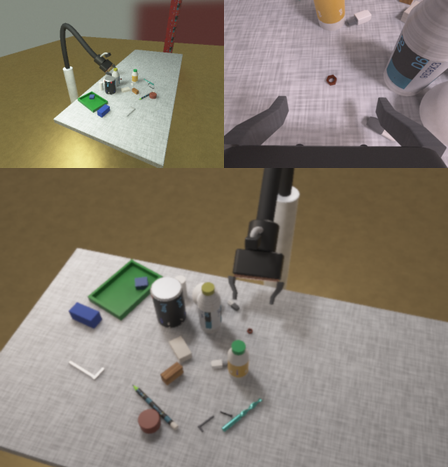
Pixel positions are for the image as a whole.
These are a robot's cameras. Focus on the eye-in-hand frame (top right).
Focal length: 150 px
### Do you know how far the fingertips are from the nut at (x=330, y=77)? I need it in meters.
0.074 m

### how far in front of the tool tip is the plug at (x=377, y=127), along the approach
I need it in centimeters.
0.9 cm

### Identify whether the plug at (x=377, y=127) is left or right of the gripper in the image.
Right

